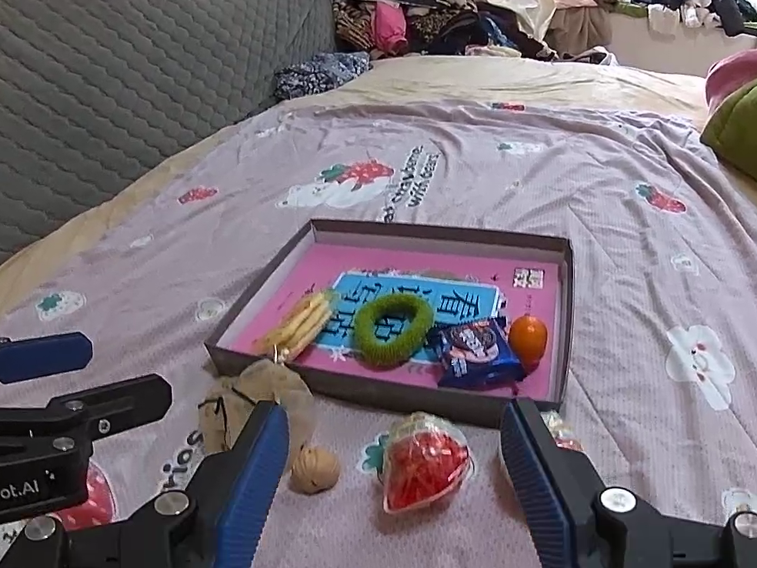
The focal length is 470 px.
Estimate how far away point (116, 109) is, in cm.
82.5
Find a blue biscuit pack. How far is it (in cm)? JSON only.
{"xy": [477, 355], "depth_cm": 35.3}
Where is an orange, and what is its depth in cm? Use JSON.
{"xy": [528, 334], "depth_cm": 35.3}
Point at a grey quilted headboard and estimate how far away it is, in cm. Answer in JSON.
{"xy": [41, 81], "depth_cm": 63.8}
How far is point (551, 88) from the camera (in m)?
1.137
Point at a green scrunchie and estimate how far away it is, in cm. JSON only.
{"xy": [391, 306], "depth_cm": 42.7}
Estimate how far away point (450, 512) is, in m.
0.266
